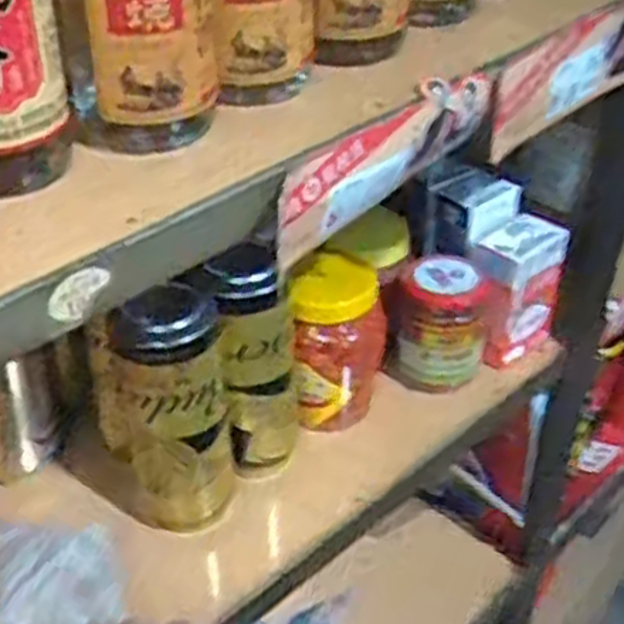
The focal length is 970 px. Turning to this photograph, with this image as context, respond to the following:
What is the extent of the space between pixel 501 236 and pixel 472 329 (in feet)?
0.269

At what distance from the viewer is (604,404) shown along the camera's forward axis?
3.754 ft

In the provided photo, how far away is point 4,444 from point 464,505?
0.557m

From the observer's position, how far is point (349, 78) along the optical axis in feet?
1.786

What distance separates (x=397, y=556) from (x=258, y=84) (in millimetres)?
663

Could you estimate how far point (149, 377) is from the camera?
0.574m

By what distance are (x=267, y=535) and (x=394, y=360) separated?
0.538ft

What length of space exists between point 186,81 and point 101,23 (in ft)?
0.143

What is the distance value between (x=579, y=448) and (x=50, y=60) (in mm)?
920

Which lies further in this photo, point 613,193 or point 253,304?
point 613,193

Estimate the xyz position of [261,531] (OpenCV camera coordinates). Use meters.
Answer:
(-0.038, 0.164, 0.721)

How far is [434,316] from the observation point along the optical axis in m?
0.735

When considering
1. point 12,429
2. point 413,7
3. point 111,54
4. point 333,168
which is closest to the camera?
point 111,54

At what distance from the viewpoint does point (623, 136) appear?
0.868m

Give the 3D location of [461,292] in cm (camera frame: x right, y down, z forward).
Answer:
(11.5, -1.5, 74.5)

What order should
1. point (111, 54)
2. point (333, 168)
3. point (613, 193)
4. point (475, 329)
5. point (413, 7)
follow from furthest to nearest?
point (613, 193)
point (475, 329)
point (413, 7)
point (333, 168)
point (111, 54)

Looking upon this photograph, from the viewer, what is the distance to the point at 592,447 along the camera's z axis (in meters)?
1.185

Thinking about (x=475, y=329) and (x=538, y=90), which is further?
(x=475, y=329)

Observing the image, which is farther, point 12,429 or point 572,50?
point 12,429

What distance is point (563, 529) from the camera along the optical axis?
3.512 ft

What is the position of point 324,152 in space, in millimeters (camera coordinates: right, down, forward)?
(6, -75, 456)

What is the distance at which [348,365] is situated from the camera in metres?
0.709

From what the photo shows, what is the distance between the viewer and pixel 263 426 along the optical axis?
0.702 m
